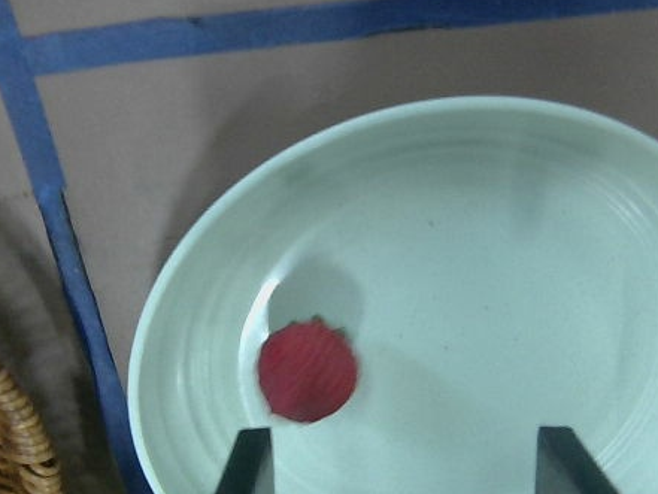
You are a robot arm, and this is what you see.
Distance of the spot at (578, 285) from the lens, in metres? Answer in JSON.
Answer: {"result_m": 0.218}
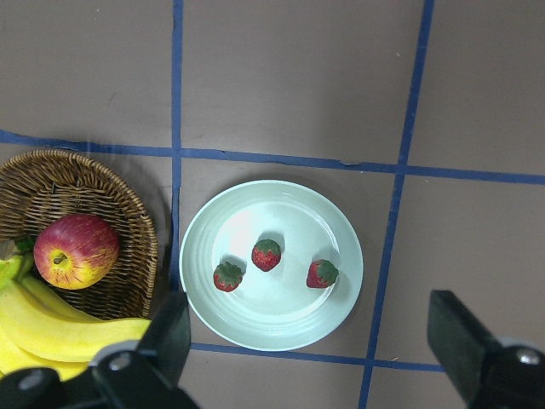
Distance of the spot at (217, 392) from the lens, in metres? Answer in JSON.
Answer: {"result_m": 0.502}
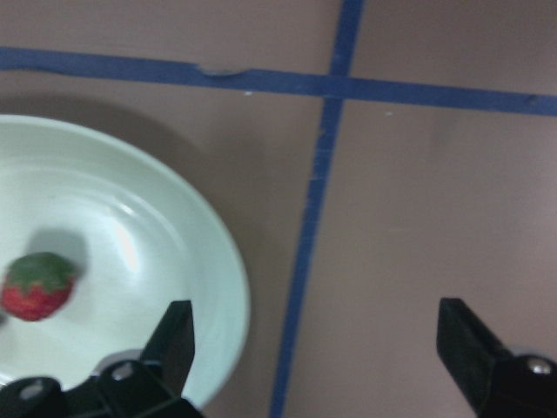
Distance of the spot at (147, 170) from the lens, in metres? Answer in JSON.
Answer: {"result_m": 0.179}
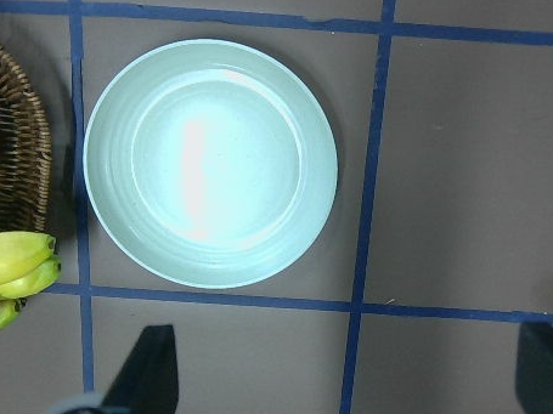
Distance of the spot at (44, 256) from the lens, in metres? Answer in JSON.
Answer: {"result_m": 0.411}
